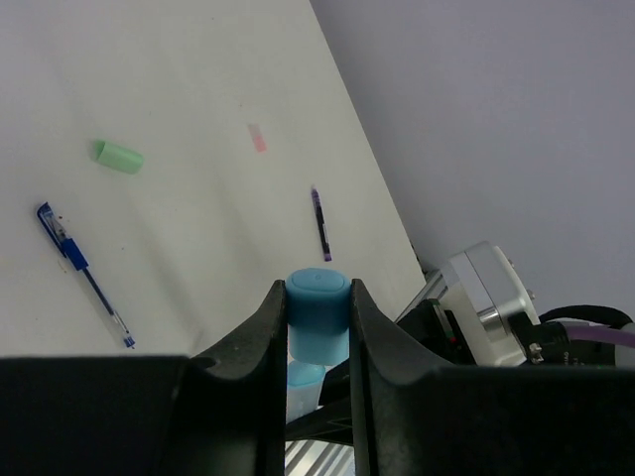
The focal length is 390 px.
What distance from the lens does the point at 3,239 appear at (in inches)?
12.42

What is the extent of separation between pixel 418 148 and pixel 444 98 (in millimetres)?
107

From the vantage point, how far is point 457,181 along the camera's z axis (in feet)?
2.536

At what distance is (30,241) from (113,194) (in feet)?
0.280

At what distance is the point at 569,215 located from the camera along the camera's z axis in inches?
26.90

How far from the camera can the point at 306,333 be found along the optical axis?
0.143 meters

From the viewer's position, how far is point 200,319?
1.402 feet

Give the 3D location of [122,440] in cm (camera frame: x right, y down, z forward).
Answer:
(-1.6, 1.6, 3.1)

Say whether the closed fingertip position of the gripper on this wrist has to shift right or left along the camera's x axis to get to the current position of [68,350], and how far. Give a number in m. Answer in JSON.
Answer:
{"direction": "left", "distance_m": 0.217}

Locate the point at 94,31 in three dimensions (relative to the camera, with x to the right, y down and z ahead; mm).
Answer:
(-245, -223, 412)

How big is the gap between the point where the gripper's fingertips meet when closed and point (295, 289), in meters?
0.016

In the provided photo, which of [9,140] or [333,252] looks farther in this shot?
[333,252]

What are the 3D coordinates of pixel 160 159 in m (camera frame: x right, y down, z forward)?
(-0.183, -0.090, 0.434)

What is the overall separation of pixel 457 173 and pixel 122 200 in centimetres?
60.7

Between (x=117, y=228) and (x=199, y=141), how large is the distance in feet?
0.507

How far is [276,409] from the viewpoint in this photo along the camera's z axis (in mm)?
93

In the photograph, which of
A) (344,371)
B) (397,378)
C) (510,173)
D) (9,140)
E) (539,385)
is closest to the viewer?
(539,385)

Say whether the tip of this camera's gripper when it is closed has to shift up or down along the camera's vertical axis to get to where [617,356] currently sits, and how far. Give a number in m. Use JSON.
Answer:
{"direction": "down", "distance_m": 0.045}

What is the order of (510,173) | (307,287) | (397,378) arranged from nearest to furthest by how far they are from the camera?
(397,378), (307,287), (510,173)

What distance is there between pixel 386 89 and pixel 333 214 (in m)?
0.320

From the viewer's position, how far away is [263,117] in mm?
571

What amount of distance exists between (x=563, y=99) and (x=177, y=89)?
1.943 feet

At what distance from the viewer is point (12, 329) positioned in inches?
12.08

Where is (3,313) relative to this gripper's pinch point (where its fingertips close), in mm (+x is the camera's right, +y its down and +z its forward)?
(-252, 40, 156)

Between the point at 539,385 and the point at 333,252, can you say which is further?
the point at 333,252

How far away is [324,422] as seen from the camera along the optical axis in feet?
0.787
